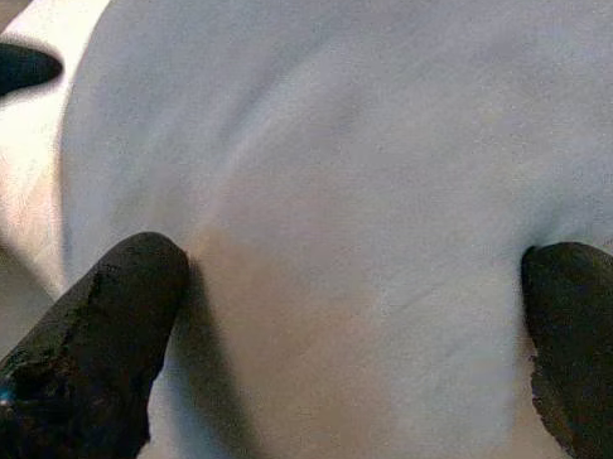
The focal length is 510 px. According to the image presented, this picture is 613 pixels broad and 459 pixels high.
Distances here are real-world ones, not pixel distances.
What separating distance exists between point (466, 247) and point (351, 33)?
5.5 centimetres

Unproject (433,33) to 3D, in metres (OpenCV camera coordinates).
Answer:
(0.027, -0.042, 0.108)

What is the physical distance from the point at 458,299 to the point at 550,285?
0.050 feet

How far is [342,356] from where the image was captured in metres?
0.090

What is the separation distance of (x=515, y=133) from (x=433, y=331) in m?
0.041

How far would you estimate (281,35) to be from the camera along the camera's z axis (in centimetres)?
12.0

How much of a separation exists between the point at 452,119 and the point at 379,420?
0.058 metres

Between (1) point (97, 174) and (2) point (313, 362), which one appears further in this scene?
(1) point (97, 174)

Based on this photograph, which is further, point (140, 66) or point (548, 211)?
point (140, 66)

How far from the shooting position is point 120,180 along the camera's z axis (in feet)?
0.426

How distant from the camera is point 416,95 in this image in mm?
102

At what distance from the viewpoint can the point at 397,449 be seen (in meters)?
0.087

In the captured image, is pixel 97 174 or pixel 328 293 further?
pixel 97 174

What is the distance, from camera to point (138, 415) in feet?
0.233

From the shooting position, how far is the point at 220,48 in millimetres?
127

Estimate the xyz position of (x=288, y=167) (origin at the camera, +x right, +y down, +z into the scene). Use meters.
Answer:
(-0.004, -0.013, 0.103)

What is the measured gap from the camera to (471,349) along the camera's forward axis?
89 mm

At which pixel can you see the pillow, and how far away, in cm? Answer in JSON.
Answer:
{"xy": [411, 111], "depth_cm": 10.1}
